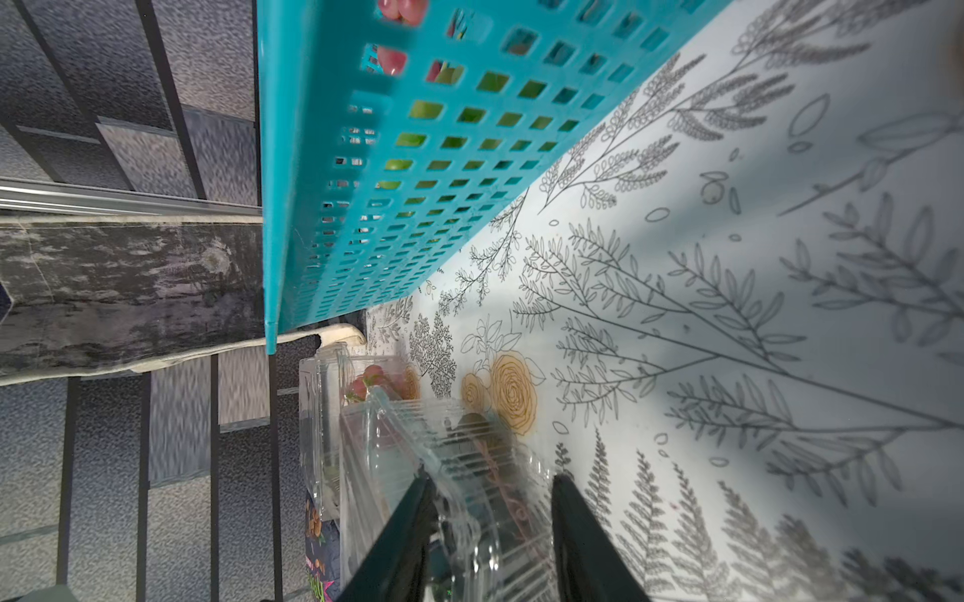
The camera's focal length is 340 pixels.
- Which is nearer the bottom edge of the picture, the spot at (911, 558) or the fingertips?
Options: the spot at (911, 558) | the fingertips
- the spot at (911, 558)
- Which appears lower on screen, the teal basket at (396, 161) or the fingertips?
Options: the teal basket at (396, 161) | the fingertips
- the fingertips
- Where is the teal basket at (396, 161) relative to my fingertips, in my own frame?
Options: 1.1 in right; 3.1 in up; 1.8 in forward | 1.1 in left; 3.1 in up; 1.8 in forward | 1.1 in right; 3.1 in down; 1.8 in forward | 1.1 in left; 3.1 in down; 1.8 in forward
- 1.1 in left; 3.1 in up; 1.8 in forward
